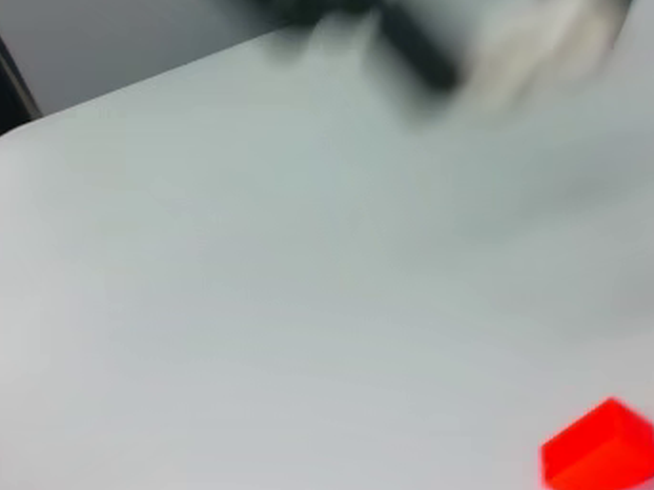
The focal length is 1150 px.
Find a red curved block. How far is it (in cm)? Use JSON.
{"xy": [607, 454], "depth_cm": 34.8}
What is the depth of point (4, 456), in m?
0.46
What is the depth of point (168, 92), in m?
0.68
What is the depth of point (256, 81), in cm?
65.8
